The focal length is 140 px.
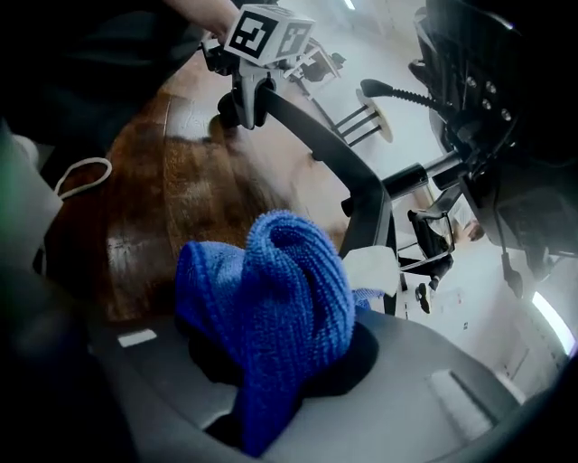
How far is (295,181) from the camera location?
0.334 metres

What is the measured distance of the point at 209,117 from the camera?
20.0cm

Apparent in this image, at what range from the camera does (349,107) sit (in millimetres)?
1897

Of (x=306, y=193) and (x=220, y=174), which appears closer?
(x=220, y=174)

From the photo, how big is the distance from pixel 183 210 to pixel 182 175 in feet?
0.156

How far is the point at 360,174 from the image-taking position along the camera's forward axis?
0.220 metres

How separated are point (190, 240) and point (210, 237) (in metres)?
0.023

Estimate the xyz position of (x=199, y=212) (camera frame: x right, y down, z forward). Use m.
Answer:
(-0.100, -0.018, 0.142)

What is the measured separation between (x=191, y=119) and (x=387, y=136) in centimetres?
256.9

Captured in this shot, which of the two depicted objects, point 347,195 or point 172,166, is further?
point 347,195

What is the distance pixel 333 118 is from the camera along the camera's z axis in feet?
7.005

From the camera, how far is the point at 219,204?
0.165 metres

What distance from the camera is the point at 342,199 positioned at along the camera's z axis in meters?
0.593

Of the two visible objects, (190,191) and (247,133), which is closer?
(190,191)

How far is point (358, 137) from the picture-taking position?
200.5 cm

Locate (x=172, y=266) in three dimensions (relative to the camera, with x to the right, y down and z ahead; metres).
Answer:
(-0.107, 0.036, 0.105)

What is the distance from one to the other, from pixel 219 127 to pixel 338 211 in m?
0.438
